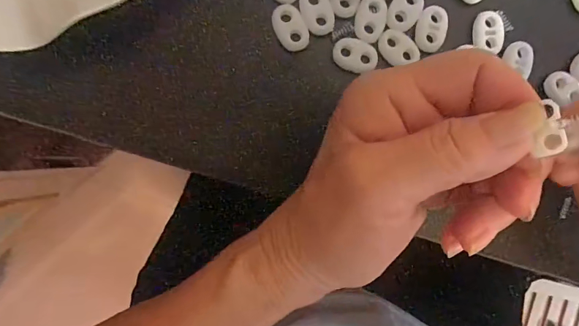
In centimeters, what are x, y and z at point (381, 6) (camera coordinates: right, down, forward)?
(4.6, -7.8, 20.4)

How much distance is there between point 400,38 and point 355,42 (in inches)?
0.90

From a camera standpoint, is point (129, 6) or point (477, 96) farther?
point (129, 6)

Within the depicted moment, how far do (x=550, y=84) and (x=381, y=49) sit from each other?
0.301 feet

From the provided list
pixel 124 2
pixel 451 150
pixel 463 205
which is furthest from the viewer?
pixel 124 2

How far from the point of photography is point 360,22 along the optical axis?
0.673 feet

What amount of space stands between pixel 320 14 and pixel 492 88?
9.8cm

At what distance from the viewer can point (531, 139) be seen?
12.9 cm

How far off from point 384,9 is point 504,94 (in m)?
0.09

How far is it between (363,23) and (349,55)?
0.057ft

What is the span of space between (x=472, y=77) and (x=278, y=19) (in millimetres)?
102

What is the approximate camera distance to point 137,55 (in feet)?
0.65

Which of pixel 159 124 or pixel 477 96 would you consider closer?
pixel 477 96

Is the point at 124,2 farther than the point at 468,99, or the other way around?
the point at 124,2

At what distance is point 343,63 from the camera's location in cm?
20.6

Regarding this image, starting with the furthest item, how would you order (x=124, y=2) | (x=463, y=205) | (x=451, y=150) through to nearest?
1. (x=124, y=2)
2. (x=463, y=205)
3. (x=451, y=150)

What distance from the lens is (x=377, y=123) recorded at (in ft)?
0.47

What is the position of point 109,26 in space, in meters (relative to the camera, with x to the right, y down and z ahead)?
(-0.078, -0.059, 0.191)

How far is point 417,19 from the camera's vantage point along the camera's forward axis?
20.5 cm

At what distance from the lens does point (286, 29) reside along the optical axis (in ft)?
0.67

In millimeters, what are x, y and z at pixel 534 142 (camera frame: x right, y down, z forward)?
(81, -7, 129)

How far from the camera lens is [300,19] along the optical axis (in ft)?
0.67

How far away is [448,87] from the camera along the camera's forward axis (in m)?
0.14
